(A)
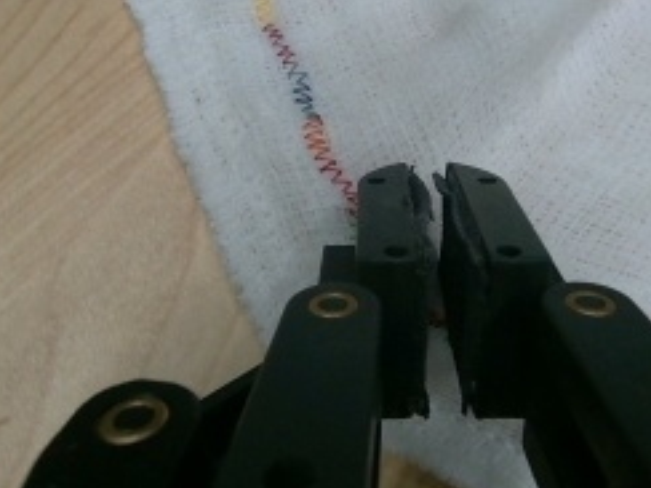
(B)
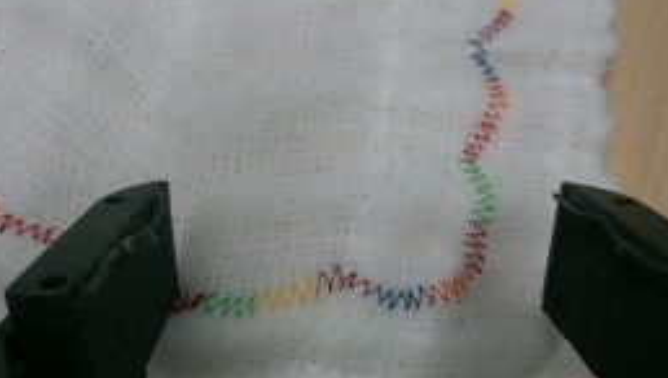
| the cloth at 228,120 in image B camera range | 4.8 inches |
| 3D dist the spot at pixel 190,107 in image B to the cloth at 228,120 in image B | 0.4 inches |
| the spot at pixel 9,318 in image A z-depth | 4.5 inches |
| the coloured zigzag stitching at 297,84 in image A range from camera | 4.5 inches |
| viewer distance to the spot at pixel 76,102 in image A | 5.0 inches |
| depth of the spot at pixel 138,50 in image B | 5.0 inches |
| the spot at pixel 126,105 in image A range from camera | 4.9 inches |
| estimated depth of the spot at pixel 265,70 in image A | 4.6 inches |
